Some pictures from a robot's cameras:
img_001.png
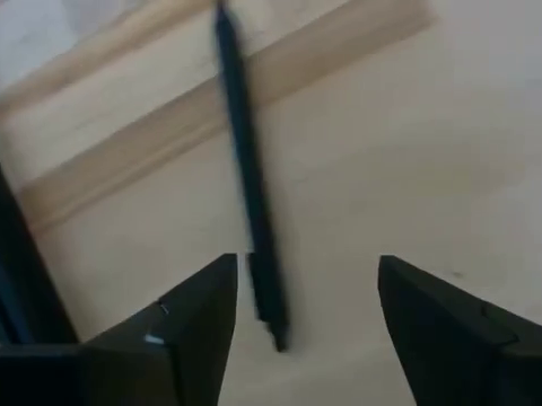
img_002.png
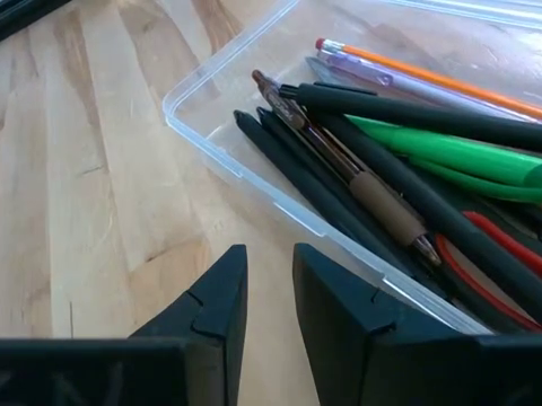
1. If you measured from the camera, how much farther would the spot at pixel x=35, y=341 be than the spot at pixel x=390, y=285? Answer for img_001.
around 3.5 inches
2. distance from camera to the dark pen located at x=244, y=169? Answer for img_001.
around 6.5 inches
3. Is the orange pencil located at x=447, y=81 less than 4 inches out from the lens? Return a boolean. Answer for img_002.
false
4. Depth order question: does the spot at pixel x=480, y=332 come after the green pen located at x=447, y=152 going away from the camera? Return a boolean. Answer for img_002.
false
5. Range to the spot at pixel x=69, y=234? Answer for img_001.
around 7.5 inches
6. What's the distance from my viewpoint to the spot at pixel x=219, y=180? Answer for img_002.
around 7.6 inches
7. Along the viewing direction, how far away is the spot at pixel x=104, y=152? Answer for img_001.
around 7.2 inches
